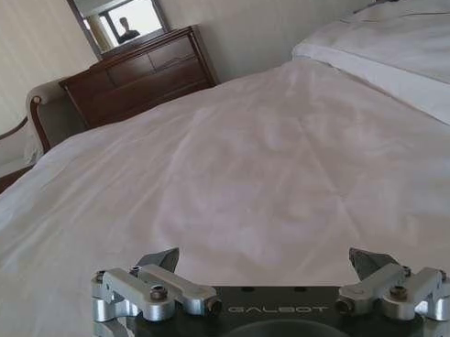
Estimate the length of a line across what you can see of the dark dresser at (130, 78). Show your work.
Real size ≈ 115.8 cm
Endpoints: (70, 102), (202, 52)
Apparent size = sqrt((202 - 70)^2 + (102 - 52)^2) = 141 px
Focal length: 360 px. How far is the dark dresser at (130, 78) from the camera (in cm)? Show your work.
Depth = focal length * real size / apparent size = 360 * 115.8 / 141 = 295.7 cm
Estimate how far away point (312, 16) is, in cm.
316.6
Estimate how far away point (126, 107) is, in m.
2.943
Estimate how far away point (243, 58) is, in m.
3.286
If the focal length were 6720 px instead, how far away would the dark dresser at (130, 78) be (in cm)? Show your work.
Depth = focal length * real size / apparent size = 6720 * 115.8 / 141 = 5519.0 cm
